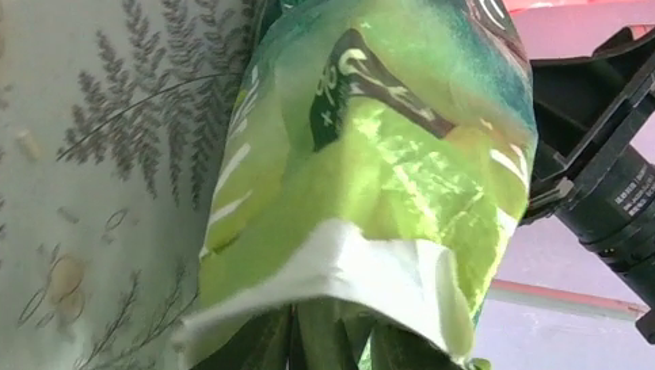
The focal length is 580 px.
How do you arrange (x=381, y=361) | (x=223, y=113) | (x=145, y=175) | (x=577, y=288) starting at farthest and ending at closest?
(x=577, y=288) → (x=223, y=113) → (x=145, y=175) → (x=381, y=361)

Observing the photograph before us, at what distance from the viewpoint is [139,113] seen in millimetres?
159

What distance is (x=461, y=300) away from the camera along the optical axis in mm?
129

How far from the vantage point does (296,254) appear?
0.12 meters

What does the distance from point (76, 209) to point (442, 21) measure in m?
0.11

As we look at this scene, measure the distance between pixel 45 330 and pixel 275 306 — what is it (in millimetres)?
55

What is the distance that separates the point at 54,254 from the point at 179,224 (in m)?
0.05

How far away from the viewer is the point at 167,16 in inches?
6.71

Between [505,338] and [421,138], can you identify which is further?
[505,338]

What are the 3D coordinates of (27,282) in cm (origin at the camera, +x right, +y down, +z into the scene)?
(-6.3, 2.1, 12.2)

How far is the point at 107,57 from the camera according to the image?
14.6 centimetres

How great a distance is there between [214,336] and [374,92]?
0.07 meters

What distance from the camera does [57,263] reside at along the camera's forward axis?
5.16 inches

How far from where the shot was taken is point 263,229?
131 mm

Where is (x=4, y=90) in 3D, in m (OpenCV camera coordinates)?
(-0.063, -0.018, 0.116)

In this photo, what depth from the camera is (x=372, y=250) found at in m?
0.12

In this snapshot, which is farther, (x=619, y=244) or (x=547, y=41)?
(x=547, y=41)

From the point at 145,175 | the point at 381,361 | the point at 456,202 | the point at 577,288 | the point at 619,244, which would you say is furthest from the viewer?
the point at 577,288

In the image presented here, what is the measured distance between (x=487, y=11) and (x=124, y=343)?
6.16 inches

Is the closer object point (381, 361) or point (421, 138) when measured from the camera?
point (381, 361)

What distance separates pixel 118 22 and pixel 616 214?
0.27 m

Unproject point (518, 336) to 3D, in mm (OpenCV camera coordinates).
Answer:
(227, 180, 674)

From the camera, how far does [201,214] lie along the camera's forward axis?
19.5 centimetres
